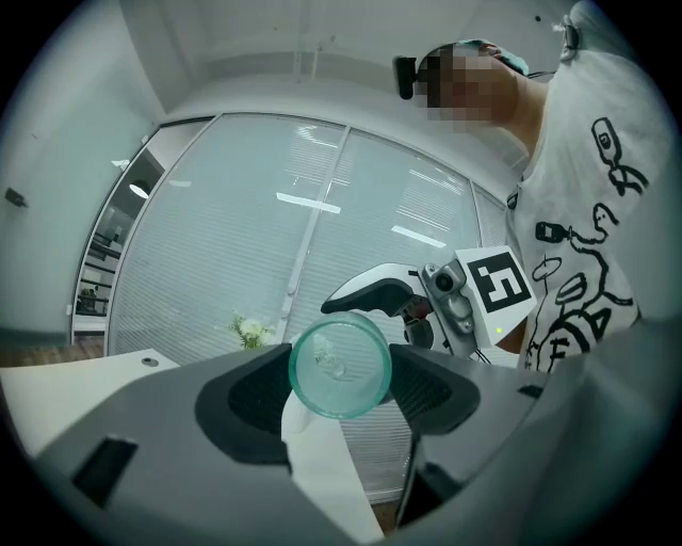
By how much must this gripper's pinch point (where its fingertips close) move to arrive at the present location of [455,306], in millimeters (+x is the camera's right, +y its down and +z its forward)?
(99, -20, 20)

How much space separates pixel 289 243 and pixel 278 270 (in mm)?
127

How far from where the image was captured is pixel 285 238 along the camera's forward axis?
0.69m

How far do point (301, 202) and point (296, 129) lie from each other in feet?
2.17

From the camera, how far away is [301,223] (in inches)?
28.12

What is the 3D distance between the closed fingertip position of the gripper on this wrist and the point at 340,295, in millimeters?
57

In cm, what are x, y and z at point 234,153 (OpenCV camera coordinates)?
(-65.7, -73.1, 75.9)

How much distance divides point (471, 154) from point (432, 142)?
2.135 feet

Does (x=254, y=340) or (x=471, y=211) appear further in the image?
(x=471, y=211)

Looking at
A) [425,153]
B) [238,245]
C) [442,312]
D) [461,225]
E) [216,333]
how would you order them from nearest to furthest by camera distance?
[442,312] < [216,333] < [238,245] < [461,225] < [425,153]

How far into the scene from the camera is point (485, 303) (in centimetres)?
11.3

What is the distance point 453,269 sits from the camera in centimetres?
13.6

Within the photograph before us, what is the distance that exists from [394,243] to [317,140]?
2.743 ft

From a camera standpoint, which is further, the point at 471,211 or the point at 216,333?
the point at 471,211

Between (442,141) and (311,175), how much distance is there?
143.4 centimetres

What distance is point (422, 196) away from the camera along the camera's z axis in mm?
896

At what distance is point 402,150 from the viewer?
3.249 ft

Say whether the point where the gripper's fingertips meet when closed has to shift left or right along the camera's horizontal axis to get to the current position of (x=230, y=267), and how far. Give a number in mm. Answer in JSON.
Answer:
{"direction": "left", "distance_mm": 484}

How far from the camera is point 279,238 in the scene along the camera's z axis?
68.2cm

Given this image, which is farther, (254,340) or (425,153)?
(425,153)

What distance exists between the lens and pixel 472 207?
0.98 m

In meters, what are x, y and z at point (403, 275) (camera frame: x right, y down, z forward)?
(0.067, 0.005, 0.167)

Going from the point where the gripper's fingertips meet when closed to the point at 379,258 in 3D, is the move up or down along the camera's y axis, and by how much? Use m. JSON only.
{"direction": "up", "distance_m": 0.110}

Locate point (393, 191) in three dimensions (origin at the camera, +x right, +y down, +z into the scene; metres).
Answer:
(0.309, -0.464, 0.861)

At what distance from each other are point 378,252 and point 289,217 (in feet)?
1.49

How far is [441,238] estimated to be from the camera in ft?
2.77

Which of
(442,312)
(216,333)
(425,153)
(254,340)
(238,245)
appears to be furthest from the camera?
(425,153)
